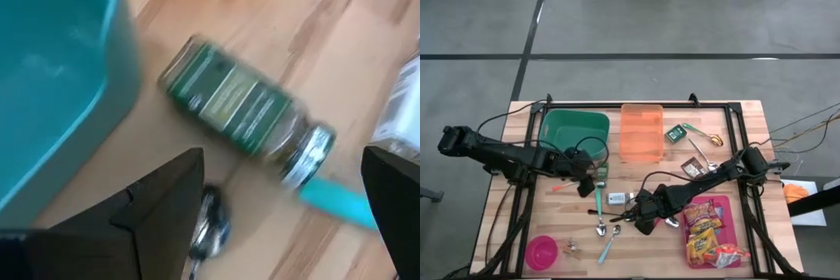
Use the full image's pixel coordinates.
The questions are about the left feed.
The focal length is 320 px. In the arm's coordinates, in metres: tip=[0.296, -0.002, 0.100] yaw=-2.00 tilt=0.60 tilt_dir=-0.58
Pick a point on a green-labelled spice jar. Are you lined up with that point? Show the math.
Green-labelled spice jar: at (244, 111)
Going straight down, the gripper lands at: (254, 172)
Offset right in the image ≈ -0.010 m
Offset up in the image ≈ 0.033 m
Image right, in the arm's axes = (cos(yaw), sin(yaw)) = (cos(-2.00), sin(-2.00)) = (-0.416, -0.909)
Image up, in the arm's axes = (-sin(yaw), cos(yaw)) = (0.909, -0.416)
Move = offset right · image right + offset up · image up = -0.010 · (-0.416, -0.909) + 0.033 · (0.909, -0.416) = (0.034, -0.005) m
Goal = tip + move = (0.296, -0.002) + (0.034, -0.005) = (0.330, -0.007) m
Length of the move = √(0.034² + (-0.005)²) = 0.034 m
Lined up (within 0.02 m)? 0.034 ≥ 0.02, so no
